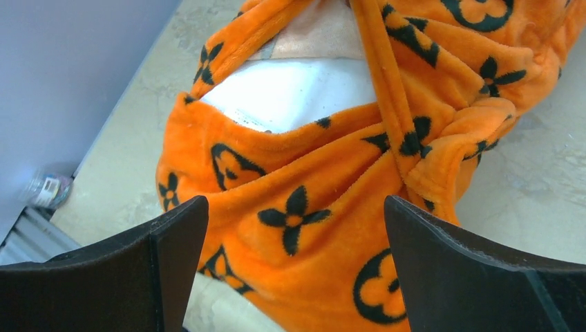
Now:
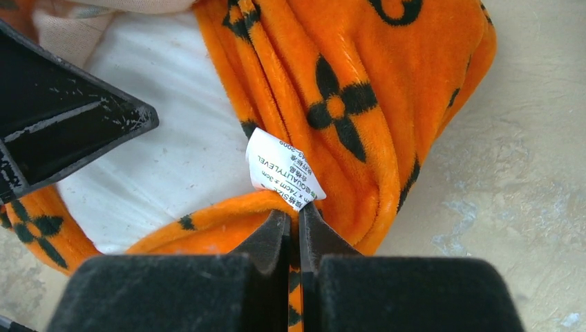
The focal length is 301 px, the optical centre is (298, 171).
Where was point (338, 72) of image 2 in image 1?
out of view
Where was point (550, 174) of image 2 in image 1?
out of view
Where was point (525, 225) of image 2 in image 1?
out of view
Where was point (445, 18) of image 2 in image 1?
out of view
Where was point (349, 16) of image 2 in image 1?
out of view
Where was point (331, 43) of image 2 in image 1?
out of view
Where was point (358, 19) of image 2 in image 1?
out of view
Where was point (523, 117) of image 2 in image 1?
out of view
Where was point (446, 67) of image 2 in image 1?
out of view
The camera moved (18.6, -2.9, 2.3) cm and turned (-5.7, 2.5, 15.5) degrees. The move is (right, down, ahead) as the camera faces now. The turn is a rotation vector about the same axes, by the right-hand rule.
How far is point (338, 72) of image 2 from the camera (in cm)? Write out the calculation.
Same point in image 1: out of view, so can't triangulate
Depth ≈ 16.3 cm
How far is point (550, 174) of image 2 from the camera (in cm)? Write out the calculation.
Same point in image 1: out of view, so can't triangulate
Depth ≈ 27.4 cm
